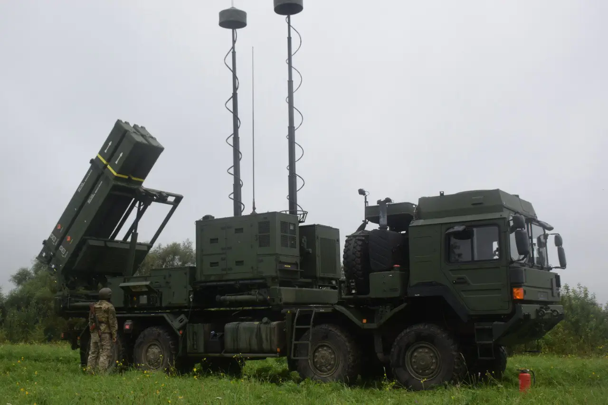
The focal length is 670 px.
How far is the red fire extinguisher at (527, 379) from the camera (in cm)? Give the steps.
Opposite edges: (524, 369), (524, 391)
Actual size ≈ 31.8 cm
Apparent size = 391 - 369 = 22 px
Distance = focal length · actual size / apparent size = 670 · 31.8 / 22 = 968.5 cm
